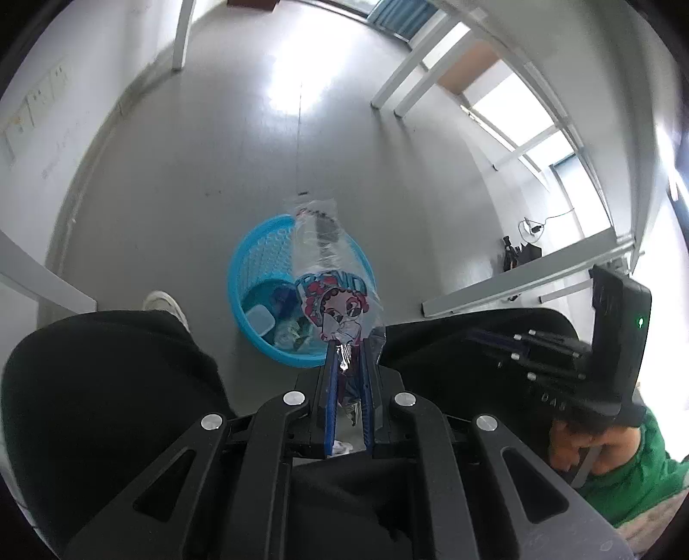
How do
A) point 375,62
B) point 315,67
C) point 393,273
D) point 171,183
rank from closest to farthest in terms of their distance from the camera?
1. point 171,183
2. point 393,273
3. point 315,67
4. point 375,62

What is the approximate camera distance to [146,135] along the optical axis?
579 millimetres

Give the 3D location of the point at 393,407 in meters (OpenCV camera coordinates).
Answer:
(0.015, 0.039, 0.079)

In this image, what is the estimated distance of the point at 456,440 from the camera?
0.066 meters

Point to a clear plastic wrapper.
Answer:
(331, 275)

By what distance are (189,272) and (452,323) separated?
0.596m

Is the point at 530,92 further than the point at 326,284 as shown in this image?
Yes

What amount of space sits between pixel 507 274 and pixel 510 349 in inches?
19.50

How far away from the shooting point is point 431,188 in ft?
3.723

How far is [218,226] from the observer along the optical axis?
0.639 meters

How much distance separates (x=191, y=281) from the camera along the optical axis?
56.9 centimetres

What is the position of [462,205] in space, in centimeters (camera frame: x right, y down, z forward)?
(58.9, -41.0, 122.8)

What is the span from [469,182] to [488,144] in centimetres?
94.3

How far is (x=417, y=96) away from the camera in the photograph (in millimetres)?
1084

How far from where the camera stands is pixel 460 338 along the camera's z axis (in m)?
0.385

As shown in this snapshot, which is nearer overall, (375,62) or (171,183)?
(171,183)

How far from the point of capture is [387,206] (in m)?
0.954

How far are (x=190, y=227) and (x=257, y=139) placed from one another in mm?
405
